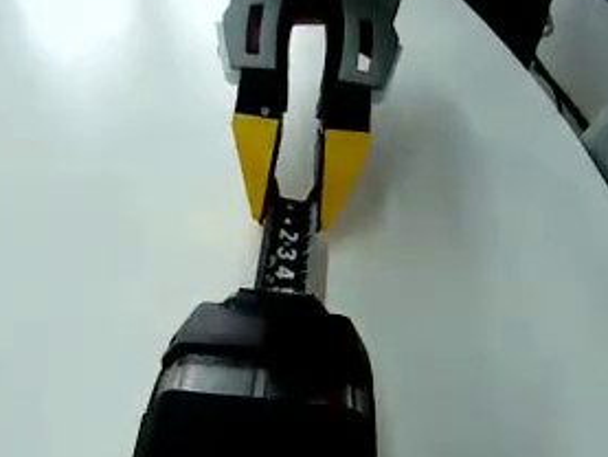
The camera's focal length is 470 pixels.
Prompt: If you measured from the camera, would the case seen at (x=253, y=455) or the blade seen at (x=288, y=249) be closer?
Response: The case.

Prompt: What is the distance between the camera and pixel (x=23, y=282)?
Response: Roughly 19.5 centimetres.

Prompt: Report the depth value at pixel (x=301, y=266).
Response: Roughly 20.2 centimetres.

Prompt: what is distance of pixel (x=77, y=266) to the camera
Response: Roughly 20.5 centimetres.

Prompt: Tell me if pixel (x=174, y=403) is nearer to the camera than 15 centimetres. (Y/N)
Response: Y.

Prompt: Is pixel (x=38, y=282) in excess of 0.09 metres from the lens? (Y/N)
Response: Y.

